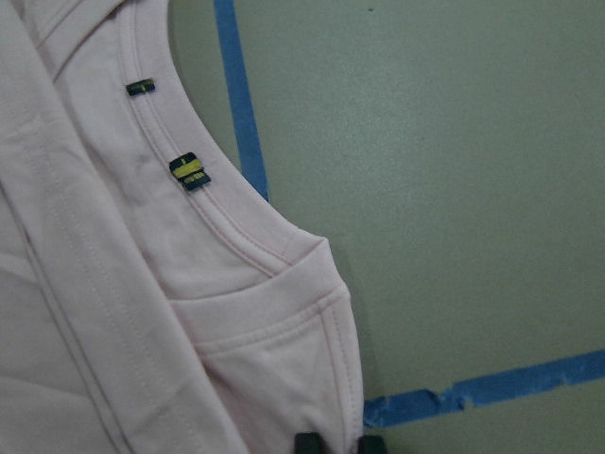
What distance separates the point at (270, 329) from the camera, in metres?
0.161 metres
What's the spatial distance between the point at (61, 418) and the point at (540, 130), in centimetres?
23.2 centimetres
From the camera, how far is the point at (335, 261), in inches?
7.0 inches
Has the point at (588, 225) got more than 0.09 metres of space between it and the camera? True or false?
true
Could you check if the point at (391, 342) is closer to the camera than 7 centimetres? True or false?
false
